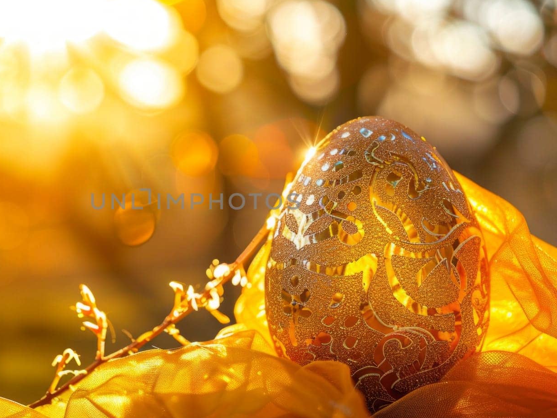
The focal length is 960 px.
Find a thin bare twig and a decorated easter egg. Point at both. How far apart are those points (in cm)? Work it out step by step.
Thin bare twig: pixel (165, 326), depth: about 24.8 cm
Decorated easter egg: pixel (376, 261), depth: about 22.7 cm
Gap in the image plane: about 5.4 cm
Depth gap = 24.8 - 22.7 = 2.1 cm
Straight-line distance = sqrt(gap in the image plane^2 + depth gap^2) = sqrt(5.4^2 + 2.1^2) = 5.8 cm
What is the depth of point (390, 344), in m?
0.224
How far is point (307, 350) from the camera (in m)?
0.231
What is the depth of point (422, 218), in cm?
22.9
